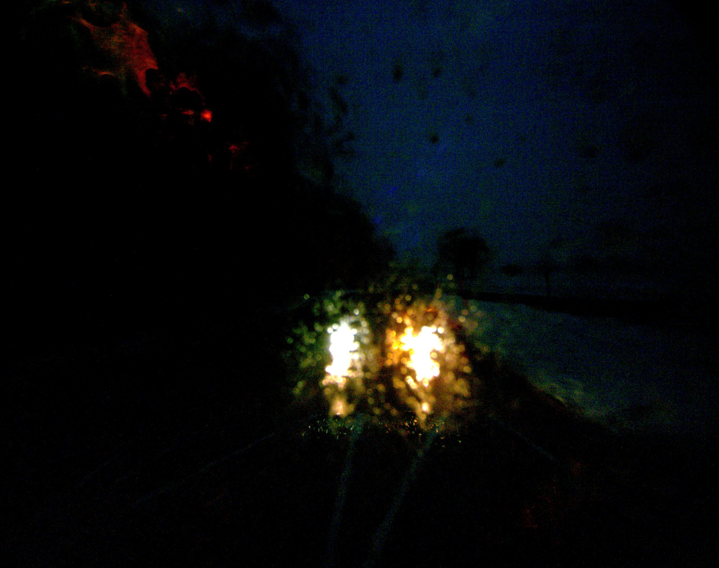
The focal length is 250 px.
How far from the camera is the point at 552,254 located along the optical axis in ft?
27.7

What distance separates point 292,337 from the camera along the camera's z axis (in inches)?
315

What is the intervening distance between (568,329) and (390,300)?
4.72 m

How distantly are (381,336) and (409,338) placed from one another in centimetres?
42

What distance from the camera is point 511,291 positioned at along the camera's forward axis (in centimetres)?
2542

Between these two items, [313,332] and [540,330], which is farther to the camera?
[313,332]

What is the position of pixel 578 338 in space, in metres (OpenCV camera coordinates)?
(4.82, 1.14, 5.60)

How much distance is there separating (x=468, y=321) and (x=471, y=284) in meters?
28.5

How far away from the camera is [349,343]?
150 inches

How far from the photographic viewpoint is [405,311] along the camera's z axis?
5.76 meters

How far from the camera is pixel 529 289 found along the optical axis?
23731 mm

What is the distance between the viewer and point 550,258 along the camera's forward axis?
850cm

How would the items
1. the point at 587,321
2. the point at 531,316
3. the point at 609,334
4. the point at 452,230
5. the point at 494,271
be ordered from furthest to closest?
the point at 452,230
the point at 494,271
the point at 531,316
the point at 587,321
the point at 609,334

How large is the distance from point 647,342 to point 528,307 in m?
8.33

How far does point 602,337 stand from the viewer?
554cm

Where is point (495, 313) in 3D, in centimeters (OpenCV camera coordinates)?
(521, 102, 978)

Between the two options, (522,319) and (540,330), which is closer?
(540,330)

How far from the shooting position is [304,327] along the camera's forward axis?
379 inches

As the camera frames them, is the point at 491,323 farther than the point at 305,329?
No

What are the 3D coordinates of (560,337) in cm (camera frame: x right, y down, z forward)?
(447, 114, 566)

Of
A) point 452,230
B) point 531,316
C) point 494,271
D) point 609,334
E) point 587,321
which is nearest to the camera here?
point 609,334

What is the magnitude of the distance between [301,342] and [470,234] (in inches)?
1875

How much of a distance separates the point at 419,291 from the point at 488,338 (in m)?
22.2
